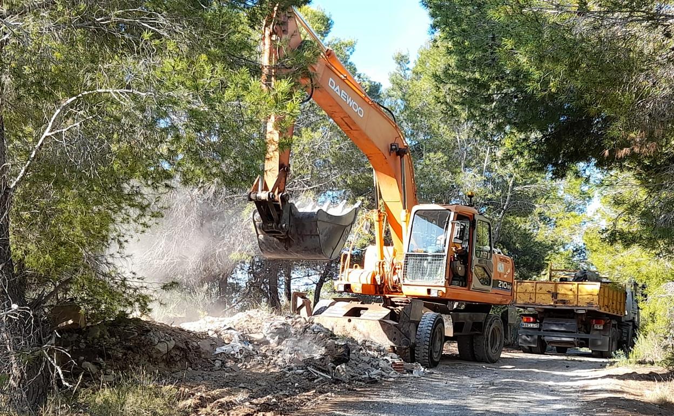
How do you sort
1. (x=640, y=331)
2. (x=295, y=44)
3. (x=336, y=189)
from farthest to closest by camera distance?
(x=336, y=189) → (x=640, y=331) → (x=295, y=44)

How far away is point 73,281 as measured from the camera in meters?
7.00

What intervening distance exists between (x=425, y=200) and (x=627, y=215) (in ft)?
50.1

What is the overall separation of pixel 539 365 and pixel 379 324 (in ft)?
16.2

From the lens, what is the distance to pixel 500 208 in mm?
23594

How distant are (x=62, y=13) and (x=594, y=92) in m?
5.14

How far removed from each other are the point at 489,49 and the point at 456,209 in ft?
11.1

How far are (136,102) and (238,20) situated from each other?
1307mm

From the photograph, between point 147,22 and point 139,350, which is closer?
point 147,22

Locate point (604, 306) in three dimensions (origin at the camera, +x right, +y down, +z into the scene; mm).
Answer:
(6806, 2498, 16594)

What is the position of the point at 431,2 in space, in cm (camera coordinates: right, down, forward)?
(167, -363, 1155)

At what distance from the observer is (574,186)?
79.7 feet

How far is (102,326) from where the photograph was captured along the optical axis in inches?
343

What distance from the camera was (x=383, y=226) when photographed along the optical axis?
1269cm

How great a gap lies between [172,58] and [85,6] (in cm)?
81

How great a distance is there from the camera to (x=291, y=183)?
20.7 metres

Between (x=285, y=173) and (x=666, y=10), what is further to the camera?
(x=285, y=173)

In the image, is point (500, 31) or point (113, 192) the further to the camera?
point (500, 31)

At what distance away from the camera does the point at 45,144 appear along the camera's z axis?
572 cm

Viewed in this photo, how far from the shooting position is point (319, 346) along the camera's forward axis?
34.3 feet

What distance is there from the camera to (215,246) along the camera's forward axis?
20.3m

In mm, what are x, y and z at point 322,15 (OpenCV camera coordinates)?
(-494, -6648, 22484)

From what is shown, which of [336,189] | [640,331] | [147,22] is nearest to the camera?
[147,22]
